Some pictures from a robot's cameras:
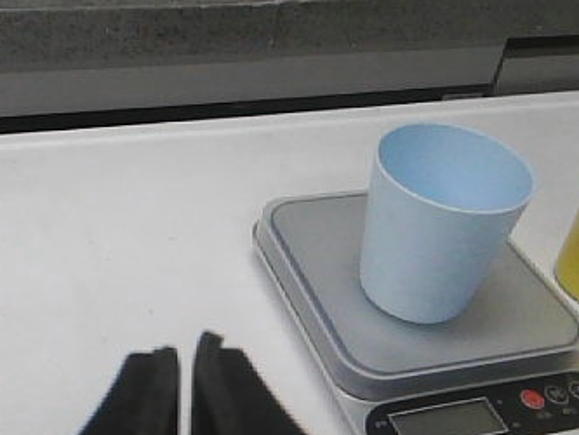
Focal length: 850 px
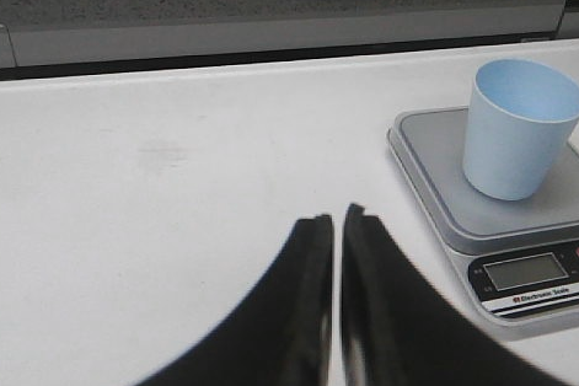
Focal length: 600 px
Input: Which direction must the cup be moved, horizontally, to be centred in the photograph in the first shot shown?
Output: Left.
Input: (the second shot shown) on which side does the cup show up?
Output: Right.
